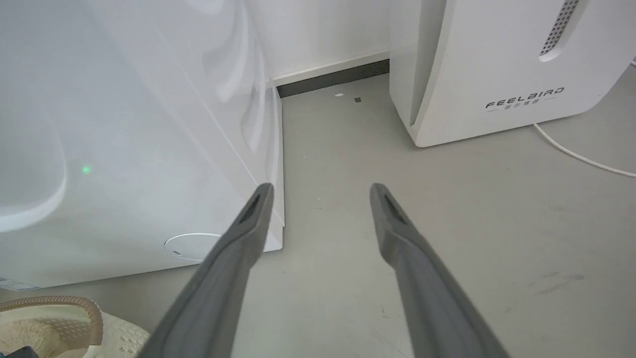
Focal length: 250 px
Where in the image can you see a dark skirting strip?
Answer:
<333, 79>
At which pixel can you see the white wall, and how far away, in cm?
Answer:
<323, 30>, 63.6cm
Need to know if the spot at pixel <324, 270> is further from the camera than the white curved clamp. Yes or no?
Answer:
I can't answer that: there isn't a white curved clamp in the photo.
